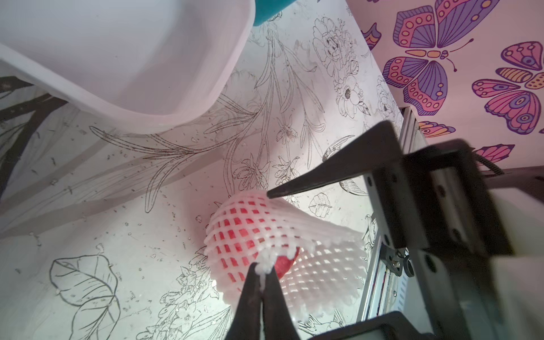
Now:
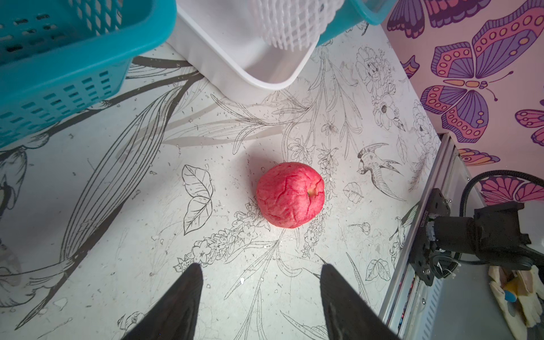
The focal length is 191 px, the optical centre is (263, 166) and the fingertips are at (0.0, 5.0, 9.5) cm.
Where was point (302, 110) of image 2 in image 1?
[249, 119]
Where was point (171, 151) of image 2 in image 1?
[19, 246]
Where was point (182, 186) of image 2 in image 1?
[54, 298]
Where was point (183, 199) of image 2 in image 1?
[60, 316]
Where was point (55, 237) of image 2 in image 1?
out of view
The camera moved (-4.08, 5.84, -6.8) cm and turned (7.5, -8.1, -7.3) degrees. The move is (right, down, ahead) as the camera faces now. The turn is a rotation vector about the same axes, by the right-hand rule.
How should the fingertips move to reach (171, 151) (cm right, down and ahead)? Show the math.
In image 1: (19, 246)
Lens distortion: small
Without the rotation = (19, 246) rotated by (-7.5, 8.1, 7.3) degrees = (62, 234)
Shift in x = 62 - 171 = -109 px
Pixels from centre = 62 - 263 = -201 px
Depth = (focal length × move right - pixels from centre × move ahead) / shift = (191 × (-4.08) - (-201) × (-6.8)) / (-109) = (-779.28 - 1366.8) / (-109) = -2146.08 / (-109) = 19.7 cm
Right of the camera = (x - centre x) × depth / focal length = (171 - 263) × 19.7 / 191 = -9.5 cm
Down from the camera = (y - centre y) × depth / focal length = (151 - 166) × 19.7 / 191 = -1.5 cm
From the fingertips = (right, down, depth) - fingertips = (-9.5, -1.5, 19.7) - (0.0, 5.0, 9.5) = (-9.5, -6.5, 10.2) cm
Between the fingers? no
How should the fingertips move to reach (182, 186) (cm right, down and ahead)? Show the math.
In image 1: (54, 298)
Lens distortion: small
Without the rotation = (54, 298) rotated by (-7.5, 8.1, 7.3) degrees = (76, 290)
Shift in x = 76 - 182 = -106 px
Pixels from centre = 76 - 263 = -187 px
Depth = (focal length × move right - pixels from centre × move ahead) / shift = (191 × (-4.08) - (-187) × (-6.8)) / (-106) = (-779.28 - 1271.6) / (-106) = -2050.88 / (-106) = 19.3 cm
Right of the camera = (x - centre x) × depth / focal length = (182 - 263) × 19.3 / 191 = -8.2 cm
Down from the camera = (y - centre y) × depth / focal length = (186 - 166) × 19.3 / 191 = 2.0 cm
From the fingertips = (right, down, depth) - fingertips = (-8.2, 2.0, 19.3) - (0.0, 5.0, 9.5) = (-8.2, -3.0, 9.8) cm
Between the fingers? no
